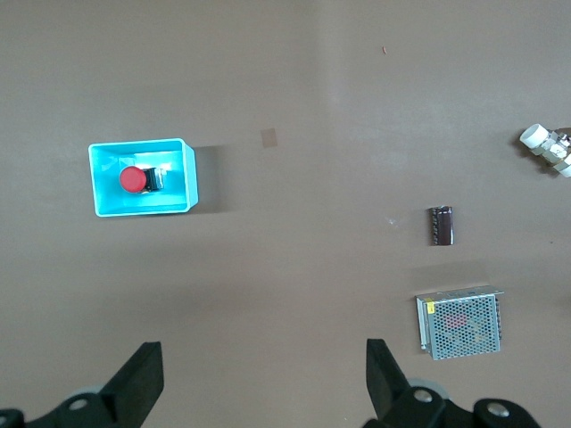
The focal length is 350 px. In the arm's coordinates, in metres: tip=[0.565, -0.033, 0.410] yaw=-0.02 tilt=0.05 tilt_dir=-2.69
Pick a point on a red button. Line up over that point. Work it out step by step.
Red button: pixel (131, 178)
Spot straight below the gripper: (292, 227)
Error right in the image ≈ -0.232 m
Error up in the image ≈ 0.085 m
Image right, in the arm's axes = (cos(yaw), sin(yaw)) = (cos(-0.02), sin(-0.02)) = (1.000, -0.020)
Image up, in the arm's axes = (-sin(yaw), cos(yaw)) = (0.020, 1.000)
Move = error right × image right + error up × image up = -0.232 × (1.000, -0.020) + 0.085 × (0.020, 1.000) = (-0.230, 0.090) m
Target = tip + move = (0.565, -0.033) + (-0.230, 0.090) = (0.335, 0.057) m
Distance to move = √((-0.230)² + 0.090²) = 0.247 m
Lined up before the move (within 0.02 m)? 0.247 ≥ 0.02, so no
